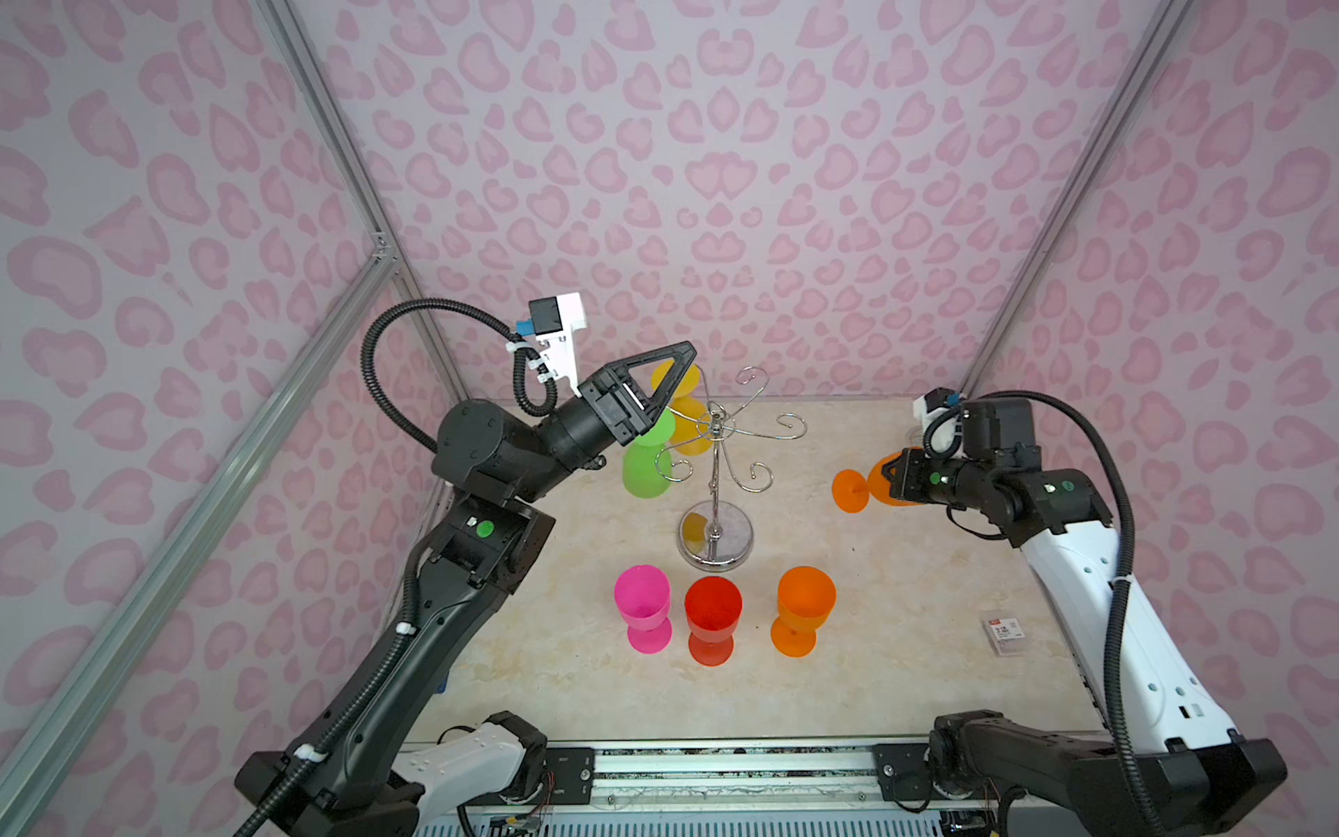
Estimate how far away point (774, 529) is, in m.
1.01
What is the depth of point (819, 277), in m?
1.03
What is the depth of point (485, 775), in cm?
58.6
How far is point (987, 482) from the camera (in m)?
0.53
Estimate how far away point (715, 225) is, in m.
0.95
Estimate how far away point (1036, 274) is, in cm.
98.6
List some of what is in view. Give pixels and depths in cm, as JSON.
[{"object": "pink plastic wine glass", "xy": [643, 595], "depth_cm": 79.3}, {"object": "red plastic wine glass", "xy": [713, 605], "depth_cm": 75.2}, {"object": "aluminium base rail", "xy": [836, 789], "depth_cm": 73.9}, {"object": "small clear red packet", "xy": [1007, 635], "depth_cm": 85.0}]
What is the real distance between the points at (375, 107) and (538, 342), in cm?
64.0
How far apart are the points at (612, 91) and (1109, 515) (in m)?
0.84
